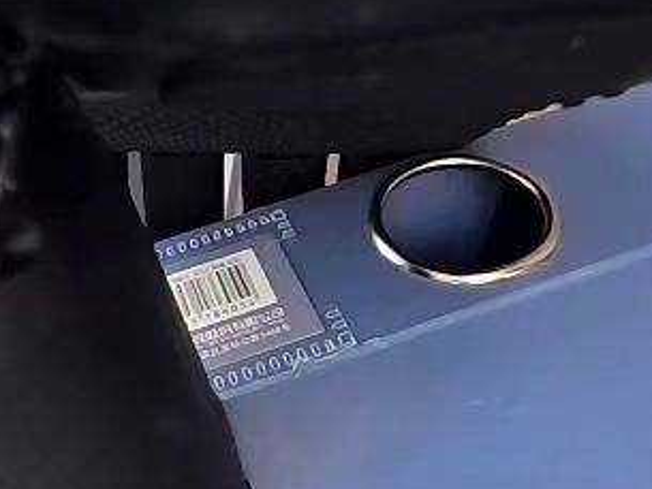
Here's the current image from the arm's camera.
Of the spot at pixel [212, 466] and the spot at pixel [623, 105], the shallower in depth is the spot at pixel [212, 466].
From the lens, the spot at pixel [492, 101] is about 0.067 metres away.
Going straight from the spot at pixel [281, 453] to the spot at pixel [199, 434] covers 0.022 metres.
Looking through the camera, the spot at pixel [488, 109] is about 0.068 metres away.
The spot at pixel [281, 453] sits 0.082 metres from the camera.
